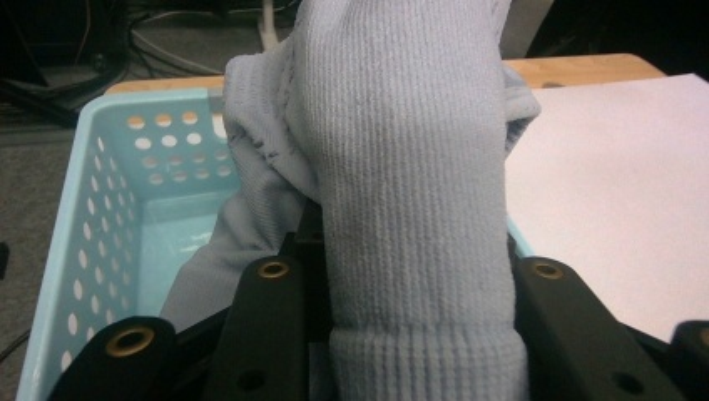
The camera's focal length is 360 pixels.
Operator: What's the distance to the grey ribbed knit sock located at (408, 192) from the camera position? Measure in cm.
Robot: around 6.4 cm
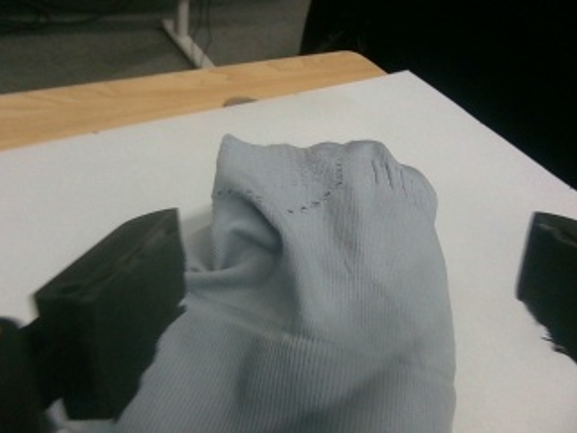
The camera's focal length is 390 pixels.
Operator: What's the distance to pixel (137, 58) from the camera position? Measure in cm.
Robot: around 152.4 cm
